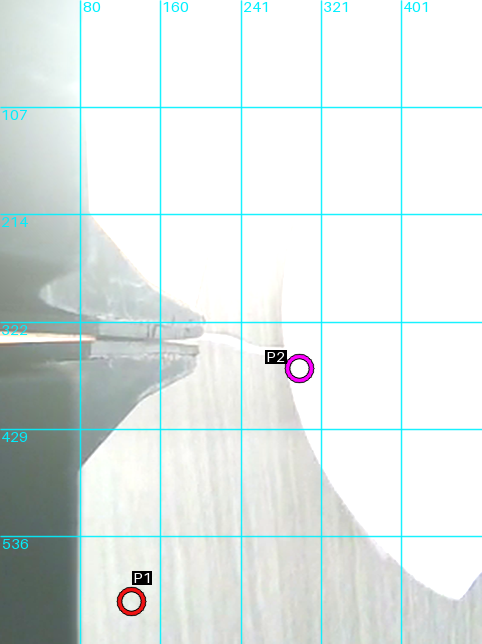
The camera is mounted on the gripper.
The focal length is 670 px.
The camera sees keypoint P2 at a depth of 34 cm.
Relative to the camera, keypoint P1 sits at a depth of 36 cm.
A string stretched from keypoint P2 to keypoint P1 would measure 16 cm.
